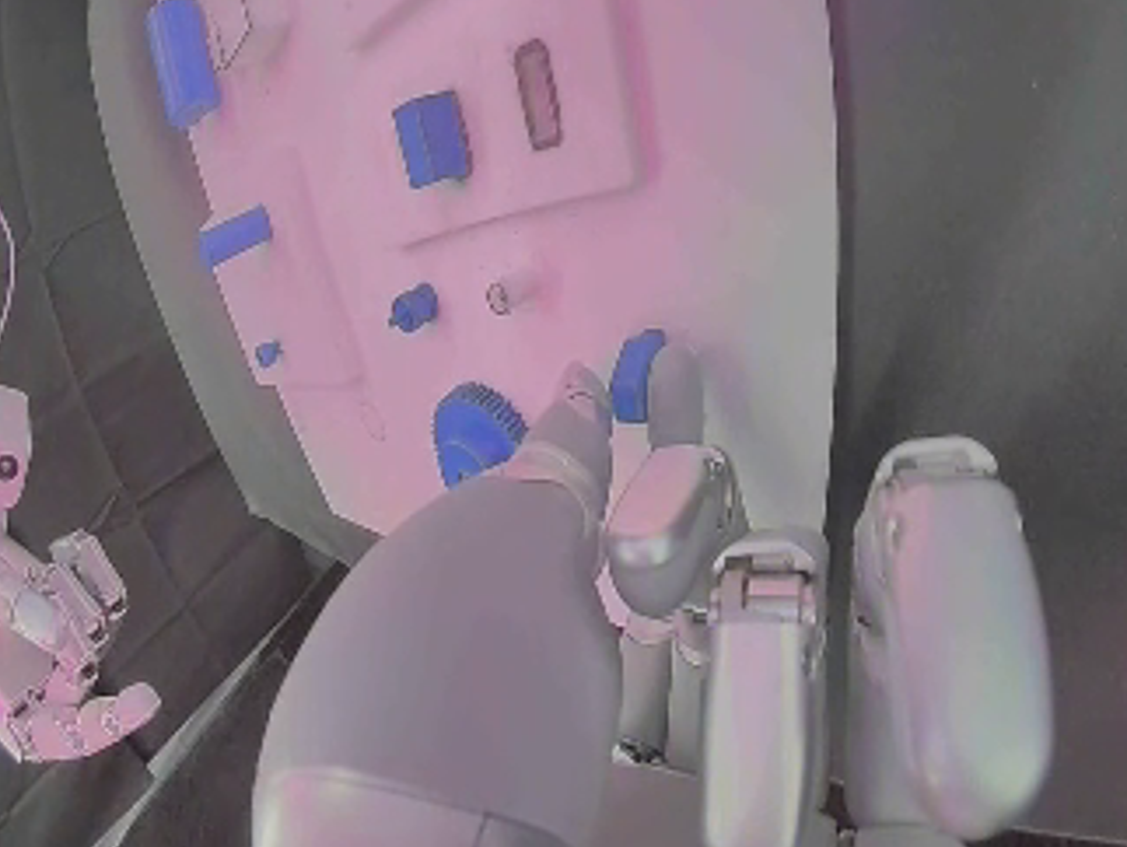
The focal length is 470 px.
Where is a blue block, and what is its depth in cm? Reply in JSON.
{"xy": [428, 131], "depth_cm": 12.1}
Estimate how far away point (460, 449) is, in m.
0.199
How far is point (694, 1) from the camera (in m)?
0.089
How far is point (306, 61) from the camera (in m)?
0.152
